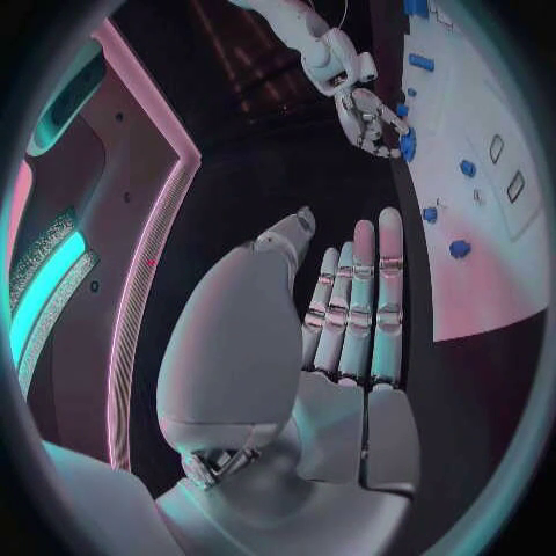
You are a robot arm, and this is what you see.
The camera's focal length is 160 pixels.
Along the viewing direction, how far away is the spot at (213, 133)?

Approximately 1.33 m.

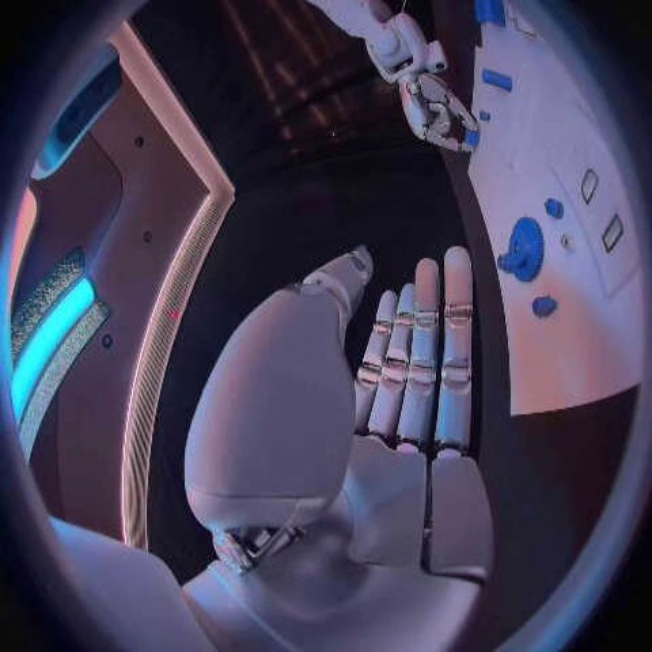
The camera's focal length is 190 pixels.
Along the viewing direction, how far away is the spot at (272, 174)?

Approximately 1.36 m.

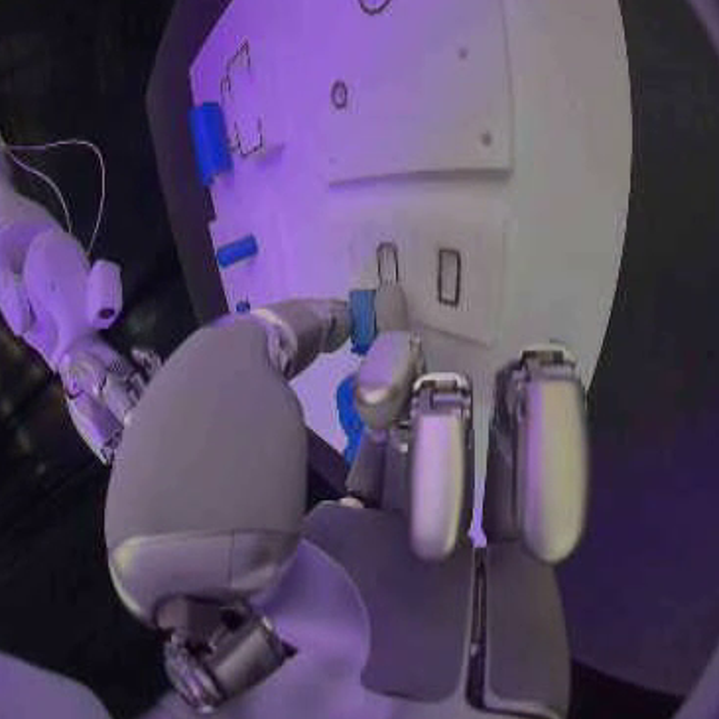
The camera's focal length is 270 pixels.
Along the viewing direction, how far away is the spot at (125, 199)?

Approximately 0.43 m.

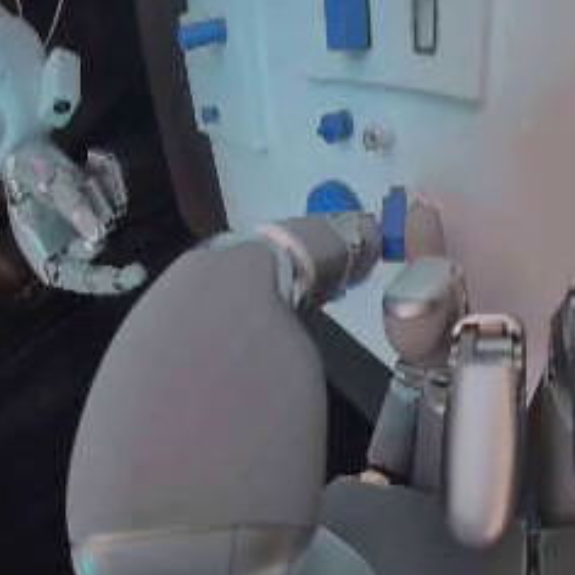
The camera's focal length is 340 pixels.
Along the viewing direction, how far away is the spot at (498, 118)?

Approximately 0.11 m.

